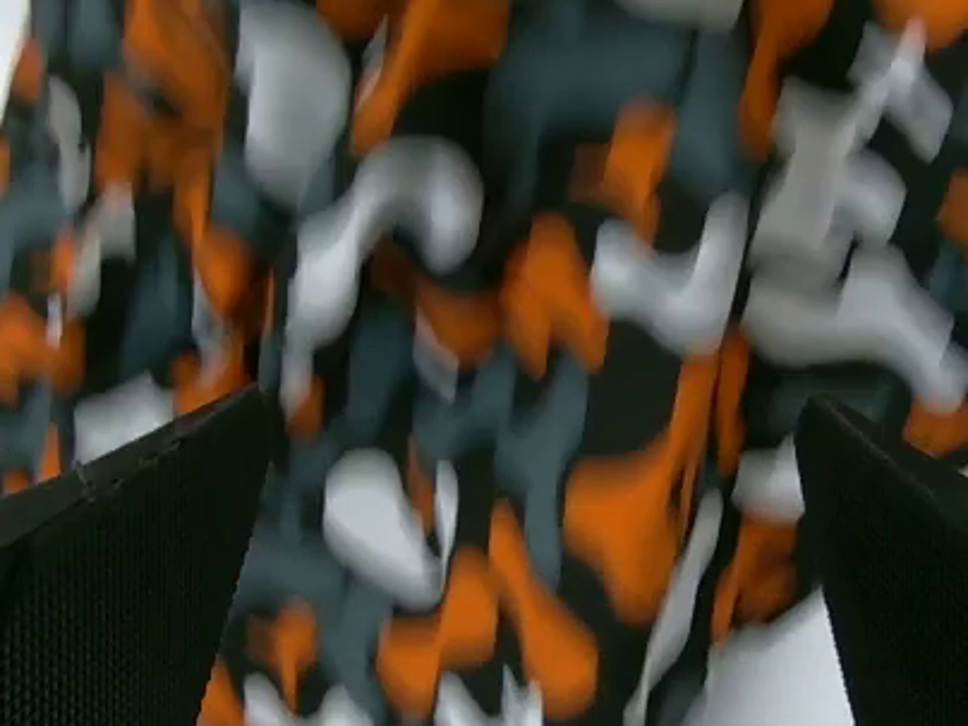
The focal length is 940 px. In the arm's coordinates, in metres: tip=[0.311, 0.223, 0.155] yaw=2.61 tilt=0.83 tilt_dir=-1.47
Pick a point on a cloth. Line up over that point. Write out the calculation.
Cloth: at (571, 202)
Spot straight below the gripper: (814, 266)
Error right in the image ≈ -0.044 m
Error up in the image ≈ 0.021 m
Image right, in the arm's axes = (cos(yaw), sin(yaw)) = (cos(2.61), sin(2.61)) = (-0.862, 0.507)
Image up, in the arm's axes = (-sin(yaw), cos(yaw)) = (-0.507, -0.862)
Move = error right · image right + error up · image up = -0.044 · (-0.862, 0.507) + 0.021 · (-0.507, -0.862) = (0.027, -0.040) m
Target = tip + move = (0.311, 0.223) + (0.027, -0.040) = (0.338, 0.183) m
Distance to move = √(0.027² + (-0.040)²) = 0.048 m
Lined up before moving (within 0.02 m)? 0.048 ≥ 0.02, so no
